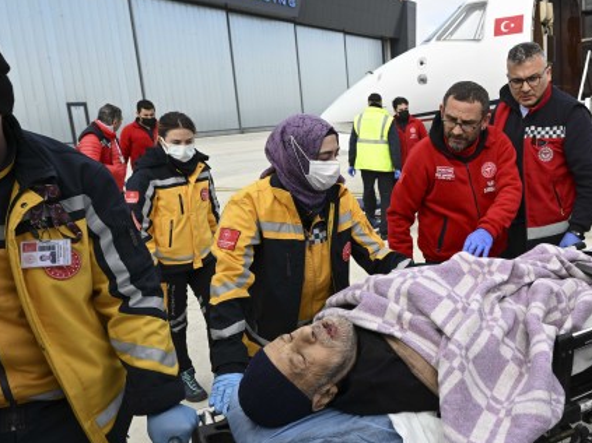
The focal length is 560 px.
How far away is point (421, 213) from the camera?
3192 mm

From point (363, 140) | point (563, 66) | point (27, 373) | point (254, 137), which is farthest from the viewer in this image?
point (254, 137)

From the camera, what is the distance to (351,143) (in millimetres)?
7094

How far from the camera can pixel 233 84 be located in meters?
23.6

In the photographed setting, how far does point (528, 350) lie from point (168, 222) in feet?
8.58

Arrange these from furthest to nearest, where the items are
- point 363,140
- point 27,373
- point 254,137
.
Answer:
1. point 254,137
2. point 363,140
3. point 27,373

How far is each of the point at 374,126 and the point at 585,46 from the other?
3.86m

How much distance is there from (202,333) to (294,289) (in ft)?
8.38

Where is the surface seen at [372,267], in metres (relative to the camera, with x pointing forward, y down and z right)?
(2.62, 0.21, 0.37)

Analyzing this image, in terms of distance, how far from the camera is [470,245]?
9.38 ft

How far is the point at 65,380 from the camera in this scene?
1.67 metres

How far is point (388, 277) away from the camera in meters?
1.87

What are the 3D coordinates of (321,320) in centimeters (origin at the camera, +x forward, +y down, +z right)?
(178, 30, 9)

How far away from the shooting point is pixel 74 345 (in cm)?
173

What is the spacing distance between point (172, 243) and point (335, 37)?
1060 inches

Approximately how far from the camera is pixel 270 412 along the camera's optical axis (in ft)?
5.15

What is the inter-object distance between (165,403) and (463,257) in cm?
106

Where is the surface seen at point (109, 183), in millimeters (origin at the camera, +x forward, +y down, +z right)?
(1824, -113, -503)

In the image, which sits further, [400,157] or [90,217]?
[400,157]

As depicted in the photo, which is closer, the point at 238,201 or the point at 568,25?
the point at 238,201

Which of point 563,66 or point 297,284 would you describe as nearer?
point 297,284

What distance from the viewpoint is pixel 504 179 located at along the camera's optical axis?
2.99 meters

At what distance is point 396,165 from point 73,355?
5504mm
